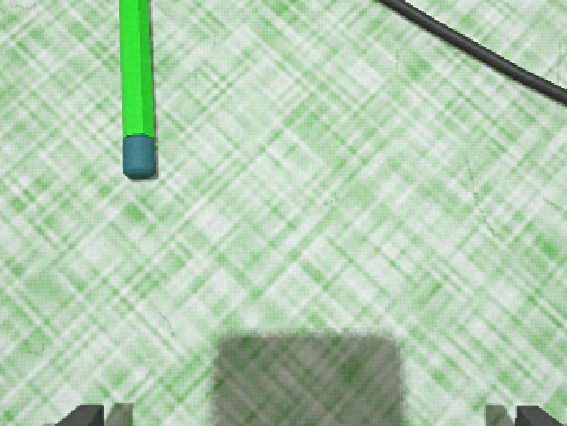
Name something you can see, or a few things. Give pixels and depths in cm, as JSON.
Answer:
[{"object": "pencil", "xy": [134, 23], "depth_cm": 16.9}]

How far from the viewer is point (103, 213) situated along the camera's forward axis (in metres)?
0.166

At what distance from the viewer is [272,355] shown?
0.516 feet

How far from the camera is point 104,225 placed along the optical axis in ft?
0.542

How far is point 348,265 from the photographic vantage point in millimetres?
162

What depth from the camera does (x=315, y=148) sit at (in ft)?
0.557

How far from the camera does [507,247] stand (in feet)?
0.536

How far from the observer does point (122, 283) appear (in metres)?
0.162

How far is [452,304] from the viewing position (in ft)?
0.525
